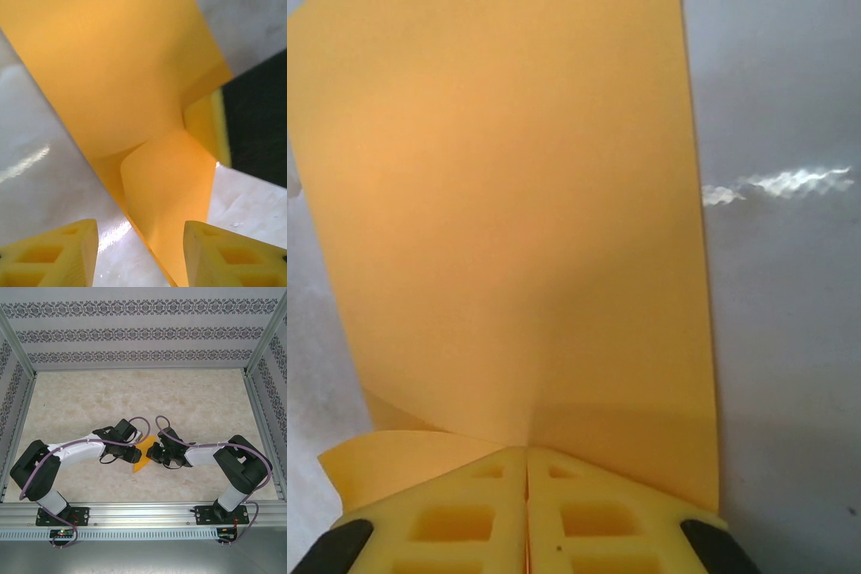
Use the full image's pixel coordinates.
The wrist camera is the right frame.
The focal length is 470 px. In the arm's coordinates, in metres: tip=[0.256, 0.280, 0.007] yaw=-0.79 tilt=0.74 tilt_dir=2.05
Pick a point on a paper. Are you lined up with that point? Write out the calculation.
Paper: at (504, 215)
Going straight down, the gripper lands at: (533, 468)
Offset right in the picture ≈ -0.005 m
Offset up in the picture ≈ 0.050 m
Picture right, in the arm's axes = (cos(yaw), sin(yaw)) = (cos(-0.79), sin(-0.79)) = (0.704, -0.710)
Picture up, in the arm's axes = (-sin(yaw), cos(yaw)) = (0.710, 0.704)
Move = offset right × picture right + offset up × picture up = -0.005 × (0.704, -0.710) + 0.050 × (0.710, 0.704) = (0.032, 0.039) m
Target = tip + move = (0.256, 0.280) + (0.032, 0.039) = (0.288, 0.319) m
Length of the move = √(0.032² + 0.039²) = 0.050 m
Lined up (within 0.02 m)? 0.050 ≥ 0.02, so no
